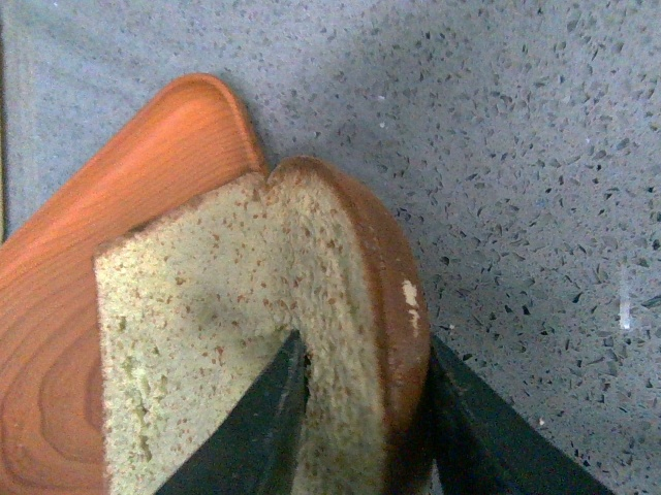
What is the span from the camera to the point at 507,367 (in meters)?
0.109

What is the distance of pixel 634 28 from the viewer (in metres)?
0.103

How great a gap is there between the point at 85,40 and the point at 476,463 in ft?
0.946

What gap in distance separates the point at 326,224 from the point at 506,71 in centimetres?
7.4

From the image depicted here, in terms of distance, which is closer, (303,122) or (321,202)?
(321,202)

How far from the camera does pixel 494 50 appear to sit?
0.394 ft

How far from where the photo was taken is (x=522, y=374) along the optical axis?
10.7cm

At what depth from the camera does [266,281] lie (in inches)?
4.43

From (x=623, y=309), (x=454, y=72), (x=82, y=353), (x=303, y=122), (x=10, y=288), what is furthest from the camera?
(x=10, y=288)

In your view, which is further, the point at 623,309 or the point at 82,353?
the point at 82,353

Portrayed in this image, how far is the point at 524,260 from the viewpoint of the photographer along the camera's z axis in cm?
11.0

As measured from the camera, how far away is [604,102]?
0.105m

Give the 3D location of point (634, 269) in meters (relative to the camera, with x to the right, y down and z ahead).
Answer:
(0.073, 0.004, 0.098)

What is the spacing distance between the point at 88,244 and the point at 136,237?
3.00 inches

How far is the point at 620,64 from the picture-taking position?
0.341 feet

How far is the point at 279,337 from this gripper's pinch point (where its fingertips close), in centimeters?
2.3

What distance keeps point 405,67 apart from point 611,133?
64 millimetres

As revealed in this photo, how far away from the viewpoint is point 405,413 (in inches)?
3.04

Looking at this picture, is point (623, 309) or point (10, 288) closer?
point (623, 309)

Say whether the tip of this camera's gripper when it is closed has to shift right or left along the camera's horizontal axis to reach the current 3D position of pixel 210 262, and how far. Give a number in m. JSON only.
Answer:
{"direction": "left", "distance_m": 0.045}

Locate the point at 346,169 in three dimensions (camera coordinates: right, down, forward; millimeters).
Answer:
(5, -28, 140)

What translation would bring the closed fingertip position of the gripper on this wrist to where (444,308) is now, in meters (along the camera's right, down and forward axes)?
(0.025, -0.006, 0.019)

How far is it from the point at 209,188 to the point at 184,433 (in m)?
0.093

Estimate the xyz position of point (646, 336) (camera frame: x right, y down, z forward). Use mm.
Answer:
(74, 20, 96)

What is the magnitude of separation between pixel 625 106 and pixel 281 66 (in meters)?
0.115

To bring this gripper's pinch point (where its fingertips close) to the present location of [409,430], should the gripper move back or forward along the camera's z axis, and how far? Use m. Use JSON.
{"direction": "back", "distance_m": 0.022}

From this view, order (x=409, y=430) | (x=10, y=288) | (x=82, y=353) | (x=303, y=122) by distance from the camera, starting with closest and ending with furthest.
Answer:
(x=409, y=430) < (x=303, y=122) < (x=82, y=353) < (x=10, y=288)
